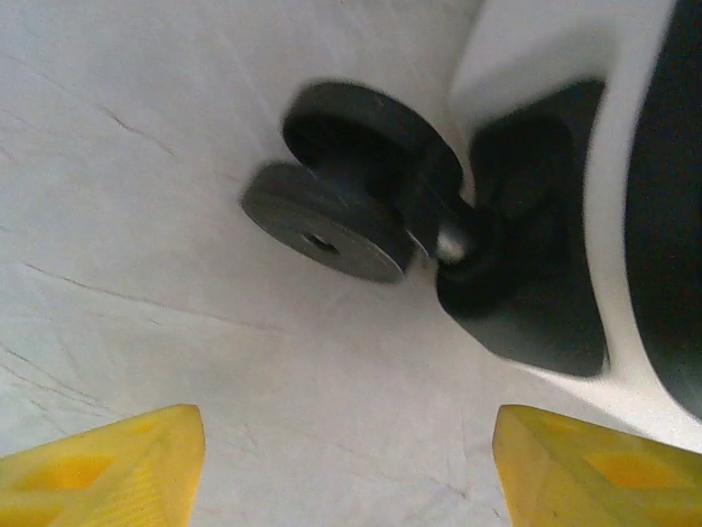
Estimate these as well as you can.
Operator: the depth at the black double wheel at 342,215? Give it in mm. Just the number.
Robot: 115
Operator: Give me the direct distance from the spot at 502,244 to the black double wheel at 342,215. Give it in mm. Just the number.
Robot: 51
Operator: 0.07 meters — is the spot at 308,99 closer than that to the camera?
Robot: No
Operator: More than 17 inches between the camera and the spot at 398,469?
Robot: No
